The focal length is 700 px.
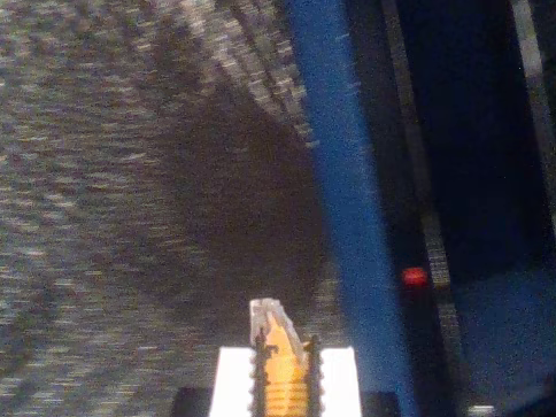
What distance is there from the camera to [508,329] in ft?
1.588

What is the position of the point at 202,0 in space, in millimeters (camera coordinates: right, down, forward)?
(-39, -108, 367)

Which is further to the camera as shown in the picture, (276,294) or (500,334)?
(500,334)

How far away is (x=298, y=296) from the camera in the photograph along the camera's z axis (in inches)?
14.82

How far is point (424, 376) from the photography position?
0.450m

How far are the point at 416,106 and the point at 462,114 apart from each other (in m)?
0.031

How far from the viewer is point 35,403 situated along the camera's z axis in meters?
0.293

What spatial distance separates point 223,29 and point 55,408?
204 millimetres

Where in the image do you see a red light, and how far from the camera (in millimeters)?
(414, 276), 457 millimeters

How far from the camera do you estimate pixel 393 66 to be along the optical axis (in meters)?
0.460

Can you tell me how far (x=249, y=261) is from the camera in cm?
36.2

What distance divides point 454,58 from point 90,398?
0.940ft

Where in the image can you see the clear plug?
(270, 321)

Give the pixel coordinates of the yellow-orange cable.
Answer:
(285, 394)

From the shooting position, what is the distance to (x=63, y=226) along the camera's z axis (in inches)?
12.19

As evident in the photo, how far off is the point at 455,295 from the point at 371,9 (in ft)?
0.647

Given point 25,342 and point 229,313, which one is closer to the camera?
point 25,342

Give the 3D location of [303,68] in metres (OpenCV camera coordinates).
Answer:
(0.015, -0.081, 0.404)

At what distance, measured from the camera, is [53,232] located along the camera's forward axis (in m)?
0.307

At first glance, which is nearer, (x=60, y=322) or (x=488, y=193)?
(x=60, y=322)
